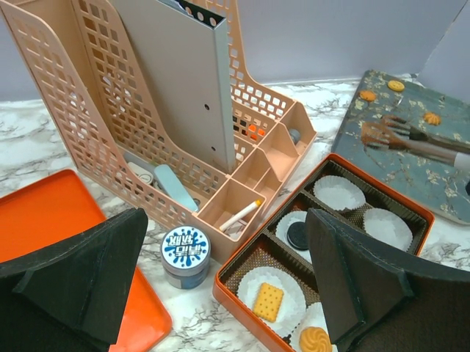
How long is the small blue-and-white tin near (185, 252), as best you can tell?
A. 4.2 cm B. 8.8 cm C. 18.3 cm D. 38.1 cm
B

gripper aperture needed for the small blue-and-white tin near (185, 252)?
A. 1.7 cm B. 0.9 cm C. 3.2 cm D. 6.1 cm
D

